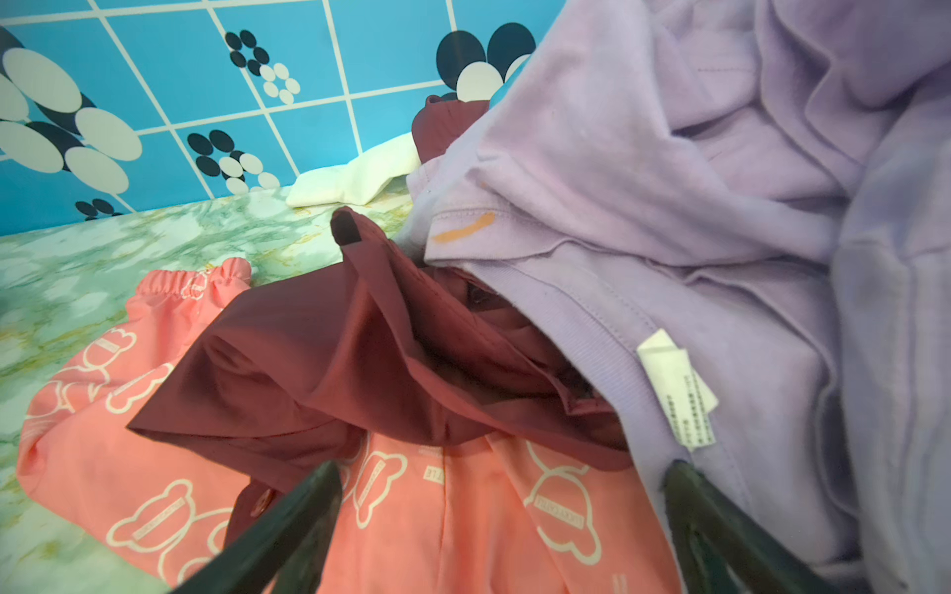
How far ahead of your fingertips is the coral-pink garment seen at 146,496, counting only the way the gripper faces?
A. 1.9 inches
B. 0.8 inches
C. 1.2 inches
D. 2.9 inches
A.
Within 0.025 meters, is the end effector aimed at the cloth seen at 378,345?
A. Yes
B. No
B.
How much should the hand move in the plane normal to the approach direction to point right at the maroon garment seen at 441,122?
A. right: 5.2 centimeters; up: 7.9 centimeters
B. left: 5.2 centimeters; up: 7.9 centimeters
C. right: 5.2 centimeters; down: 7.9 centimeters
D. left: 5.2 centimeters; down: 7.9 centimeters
B.
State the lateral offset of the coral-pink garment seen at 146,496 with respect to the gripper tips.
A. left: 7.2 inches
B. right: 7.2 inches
A.
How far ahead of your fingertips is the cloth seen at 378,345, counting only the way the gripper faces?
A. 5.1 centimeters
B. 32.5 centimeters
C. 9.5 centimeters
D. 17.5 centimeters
A.
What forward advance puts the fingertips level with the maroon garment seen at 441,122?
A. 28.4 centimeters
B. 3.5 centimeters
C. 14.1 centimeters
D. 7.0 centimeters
A.
